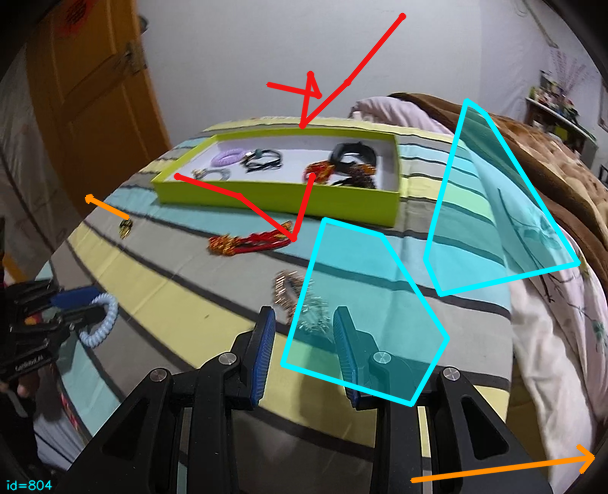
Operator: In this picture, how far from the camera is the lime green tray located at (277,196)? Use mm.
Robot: about 197 mm
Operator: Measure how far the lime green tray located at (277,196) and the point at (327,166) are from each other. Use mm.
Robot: about 84 mm
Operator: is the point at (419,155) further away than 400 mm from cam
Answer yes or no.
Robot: no
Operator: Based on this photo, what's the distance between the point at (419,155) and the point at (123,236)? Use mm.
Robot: about 398 mm
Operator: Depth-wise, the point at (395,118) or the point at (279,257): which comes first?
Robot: the point at (279,257)
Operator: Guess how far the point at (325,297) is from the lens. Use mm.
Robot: about 149 mm
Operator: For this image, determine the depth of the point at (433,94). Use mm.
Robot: about 1073 mm
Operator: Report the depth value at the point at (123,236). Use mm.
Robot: about 225 mm
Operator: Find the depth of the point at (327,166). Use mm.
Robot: about 245 mm
